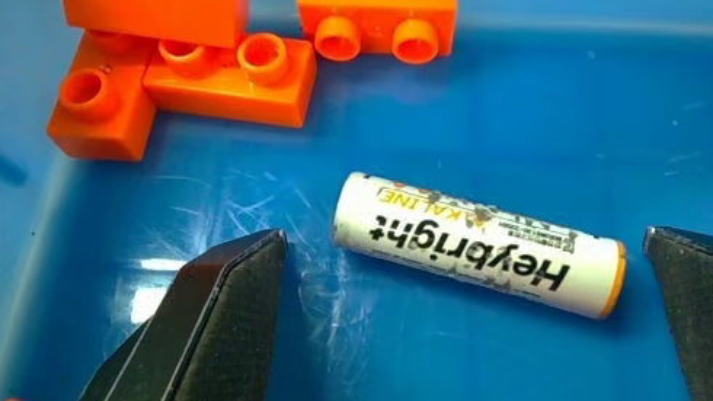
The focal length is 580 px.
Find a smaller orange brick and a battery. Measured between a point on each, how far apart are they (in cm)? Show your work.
Smaller orange brick: at (259, 82), depth ≈ 11.1 cm
Battery: at (428, 230), depth ≈ 9.6 cm
Offset in the image plane ≈ 4.2 cm
Depth offset = 11.1 − 9.6 = 1.5 cm
Distance = √(offset in the image plane² + depth offset²) = √(4.2² + 1.5²) = 4.5 cm
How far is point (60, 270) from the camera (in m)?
0.11
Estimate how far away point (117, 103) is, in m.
0.11
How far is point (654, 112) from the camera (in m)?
0.12
